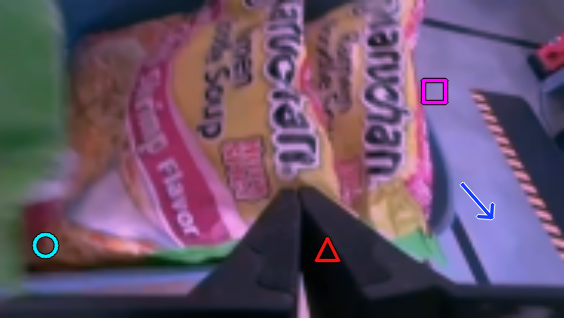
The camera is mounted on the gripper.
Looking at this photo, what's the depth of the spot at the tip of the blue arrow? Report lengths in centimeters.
179
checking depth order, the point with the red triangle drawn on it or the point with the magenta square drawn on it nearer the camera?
point with the red triangle drawn on it
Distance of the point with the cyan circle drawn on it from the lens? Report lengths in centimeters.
15
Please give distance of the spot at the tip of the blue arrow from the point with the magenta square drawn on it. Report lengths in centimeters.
63
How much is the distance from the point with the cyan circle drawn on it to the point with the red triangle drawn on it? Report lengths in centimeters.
12
